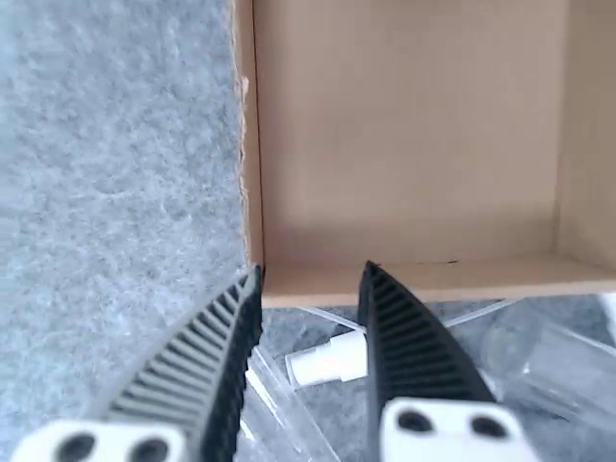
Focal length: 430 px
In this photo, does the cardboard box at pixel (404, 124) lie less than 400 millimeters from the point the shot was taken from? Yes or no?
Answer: Yes
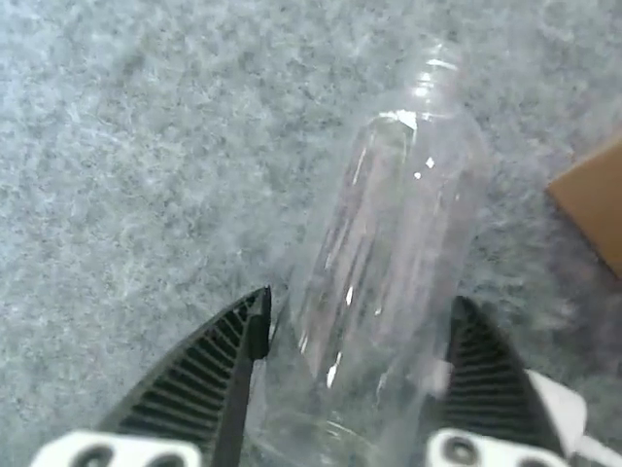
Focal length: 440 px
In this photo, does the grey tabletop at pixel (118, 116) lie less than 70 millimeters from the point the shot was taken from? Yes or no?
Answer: No
